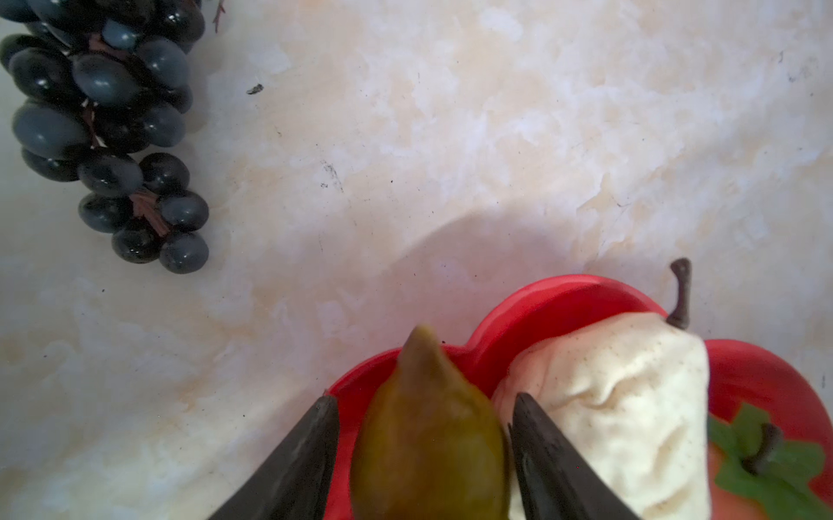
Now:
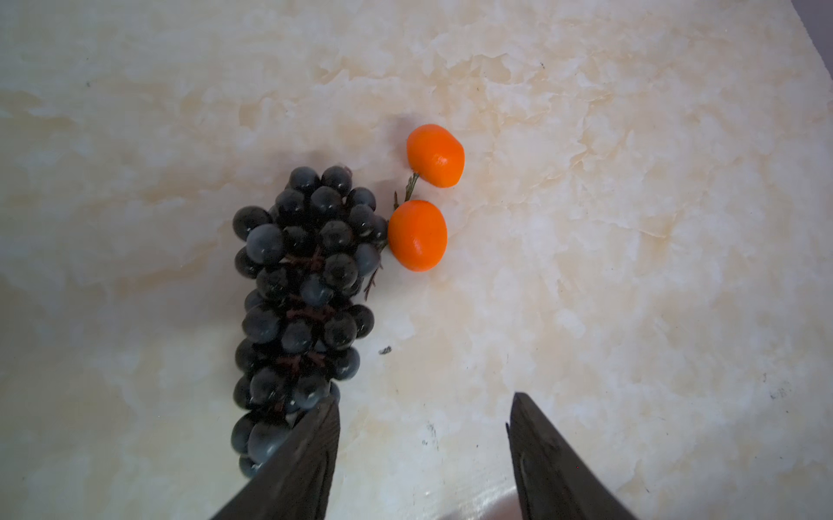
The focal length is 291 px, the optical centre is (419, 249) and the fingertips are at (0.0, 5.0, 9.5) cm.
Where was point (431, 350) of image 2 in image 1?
[315, 82]
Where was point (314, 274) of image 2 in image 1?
out of view
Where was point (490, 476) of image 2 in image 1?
[414, 212]
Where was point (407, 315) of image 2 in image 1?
[277, 44]
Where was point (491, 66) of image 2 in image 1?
out of view
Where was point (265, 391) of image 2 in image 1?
[36, 78]
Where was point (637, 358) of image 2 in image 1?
[597, 55]
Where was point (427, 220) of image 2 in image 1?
out of view
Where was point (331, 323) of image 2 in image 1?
out of view
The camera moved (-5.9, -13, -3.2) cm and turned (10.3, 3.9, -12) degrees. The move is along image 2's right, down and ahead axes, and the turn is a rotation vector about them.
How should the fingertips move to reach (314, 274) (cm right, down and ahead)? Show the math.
Same point in image 1: out of view, so can't triangulate
Depth ~ 15.0 cm
Right of the camera = (x - centre x) * depth / focal length = (314 - 419) * 15.0 / 291 = -5.4 cm
Down from the camera = (y - centre y) * depth / focal length = (274 - 249) * 15.0 / 291 = 1.3 cm
From the fingertips = (right, down, depth) - fingertips = (-5.4, 1.3, 15.0) - (0.0, 5.0, 9.5) = (-5.4, -3.7, 5.5) cm
Between the fingers? no
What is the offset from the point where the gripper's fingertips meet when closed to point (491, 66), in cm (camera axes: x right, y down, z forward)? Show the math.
Same point in image 1: out of view, so can't triangulate
Depth ~ 25.1 cm
Right of the camera ~ 6.2 cm
Down from the camera ~ -14.8 cm
From the fingertips = (right, down, depth) - fingertips = (6.2, -14.8, 25.1) - (0.0, 5.0, 9.5) = (6.2, -19.8, 15.6) cm
Between the fingers? no
